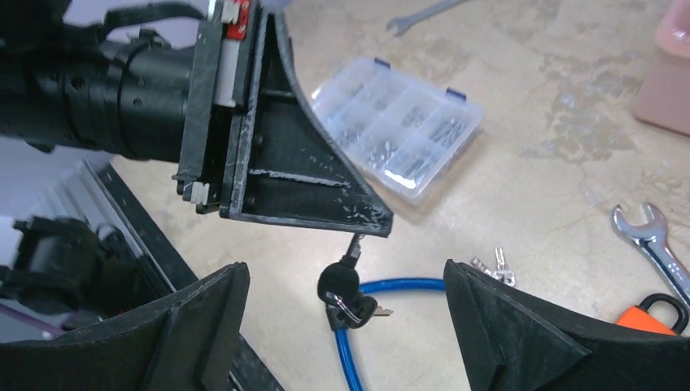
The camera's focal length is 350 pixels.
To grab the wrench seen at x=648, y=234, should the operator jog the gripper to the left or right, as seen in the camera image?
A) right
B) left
A)

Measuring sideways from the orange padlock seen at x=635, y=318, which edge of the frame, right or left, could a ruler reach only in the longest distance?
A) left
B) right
A)

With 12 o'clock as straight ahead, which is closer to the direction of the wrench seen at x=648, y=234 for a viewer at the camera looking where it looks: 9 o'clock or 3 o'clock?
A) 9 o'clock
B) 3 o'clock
B)

